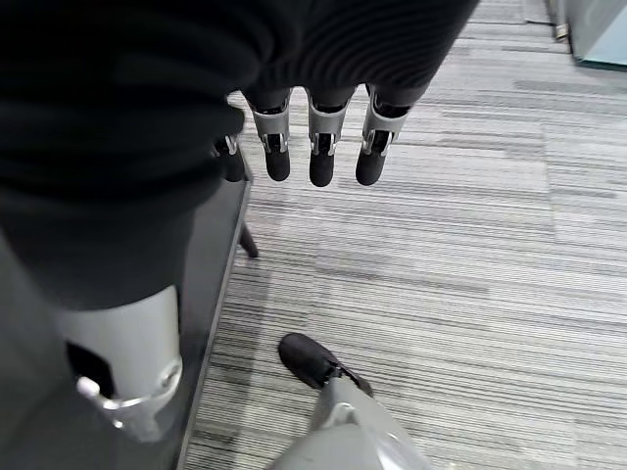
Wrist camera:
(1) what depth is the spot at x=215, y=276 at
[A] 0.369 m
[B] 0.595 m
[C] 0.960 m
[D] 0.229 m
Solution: A
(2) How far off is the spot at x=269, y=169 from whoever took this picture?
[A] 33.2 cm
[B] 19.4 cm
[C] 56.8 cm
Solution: B
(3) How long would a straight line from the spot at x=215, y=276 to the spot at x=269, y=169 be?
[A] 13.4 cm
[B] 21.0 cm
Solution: B
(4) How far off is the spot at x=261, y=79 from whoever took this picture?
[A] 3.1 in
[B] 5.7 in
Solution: A
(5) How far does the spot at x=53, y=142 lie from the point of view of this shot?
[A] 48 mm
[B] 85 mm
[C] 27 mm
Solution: A
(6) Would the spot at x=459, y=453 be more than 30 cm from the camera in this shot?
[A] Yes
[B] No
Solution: A
